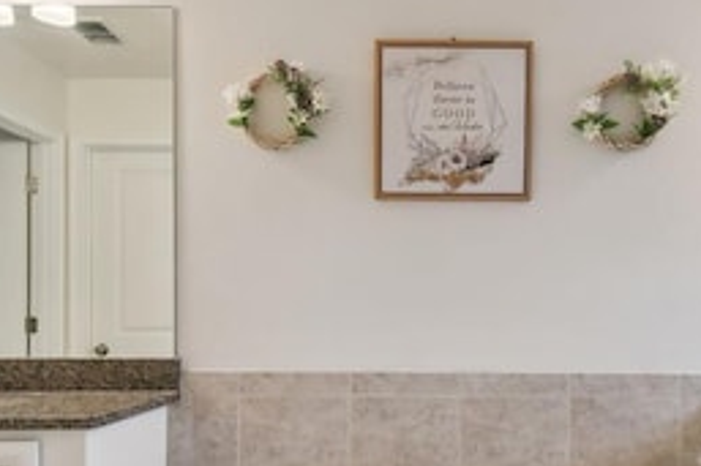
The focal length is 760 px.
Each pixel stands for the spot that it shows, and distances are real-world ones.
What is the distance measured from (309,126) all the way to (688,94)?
3.73 ft

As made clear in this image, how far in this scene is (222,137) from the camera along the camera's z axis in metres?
2.41

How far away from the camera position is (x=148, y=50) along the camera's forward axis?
2465 mm

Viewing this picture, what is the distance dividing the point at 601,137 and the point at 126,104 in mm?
1421

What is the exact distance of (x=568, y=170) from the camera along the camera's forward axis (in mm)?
2257

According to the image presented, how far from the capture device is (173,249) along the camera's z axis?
2.39 meters

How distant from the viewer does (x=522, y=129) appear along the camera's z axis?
7.45 feet

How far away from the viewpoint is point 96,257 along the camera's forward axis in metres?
2.42

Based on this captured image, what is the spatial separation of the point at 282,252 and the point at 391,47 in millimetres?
691

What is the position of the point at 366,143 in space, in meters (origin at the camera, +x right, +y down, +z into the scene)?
(0.06, -0.26, 2.35)

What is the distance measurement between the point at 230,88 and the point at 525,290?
105 centimetres

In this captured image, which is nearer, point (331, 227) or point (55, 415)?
point (55, 415)

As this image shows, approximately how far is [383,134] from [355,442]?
92 cm

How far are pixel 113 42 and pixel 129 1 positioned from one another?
0.43ft

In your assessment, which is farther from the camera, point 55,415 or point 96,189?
point 96,189

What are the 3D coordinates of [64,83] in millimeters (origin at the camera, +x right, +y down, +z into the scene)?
(-833, -432, 2488)

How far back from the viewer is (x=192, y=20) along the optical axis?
8.05ft

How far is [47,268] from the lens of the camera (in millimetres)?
2461

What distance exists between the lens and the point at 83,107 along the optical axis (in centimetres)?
248

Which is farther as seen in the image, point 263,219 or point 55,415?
point 263,219

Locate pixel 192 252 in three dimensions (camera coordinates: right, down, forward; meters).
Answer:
(-0.46, 0.07, 2.38)
